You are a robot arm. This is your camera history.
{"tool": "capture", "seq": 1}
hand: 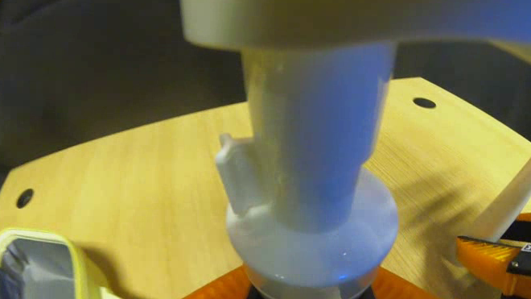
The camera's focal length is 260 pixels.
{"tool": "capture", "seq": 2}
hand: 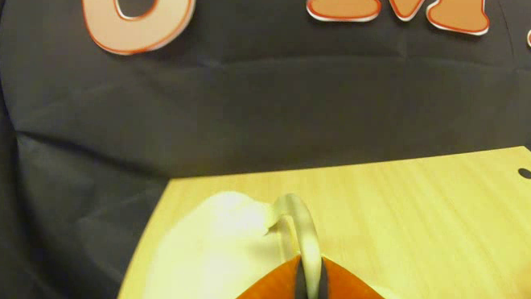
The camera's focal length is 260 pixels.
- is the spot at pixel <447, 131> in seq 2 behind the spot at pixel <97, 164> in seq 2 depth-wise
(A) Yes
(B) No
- (B) No
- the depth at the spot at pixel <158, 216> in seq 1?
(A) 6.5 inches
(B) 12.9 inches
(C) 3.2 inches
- (B) 12.9 inches
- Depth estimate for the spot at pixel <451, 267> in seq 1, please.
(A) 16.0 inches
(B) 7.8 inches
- (B) 7.8 inches
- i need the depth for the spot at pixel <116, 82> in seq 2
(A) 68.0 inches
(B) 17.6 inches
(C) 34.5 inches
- (B) 17.6 inches
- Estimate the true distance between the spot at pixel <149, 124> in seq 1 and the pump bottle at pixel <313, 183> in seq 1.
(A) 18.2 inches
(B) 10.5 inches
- (A) 18.2 inches
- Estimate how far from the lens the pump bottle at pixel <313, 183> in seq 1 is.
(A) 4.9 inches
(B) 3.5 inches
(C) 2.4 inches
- (C) 2.4 inches
